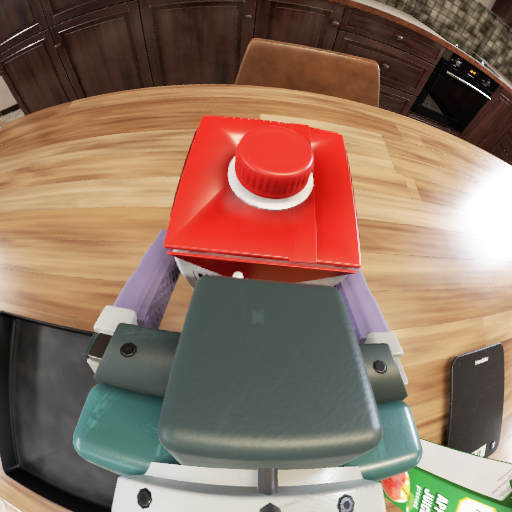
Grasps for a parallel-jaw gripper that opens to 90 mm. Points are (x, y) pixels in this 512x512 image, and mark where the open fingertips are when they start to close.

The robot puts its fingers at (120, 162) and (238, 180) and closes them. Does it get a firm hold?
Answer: No

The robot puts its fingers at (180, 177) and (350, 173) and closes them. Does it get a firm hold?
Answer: Yes

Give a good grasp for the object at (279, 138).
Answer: [[206, 160], [335, 185]]

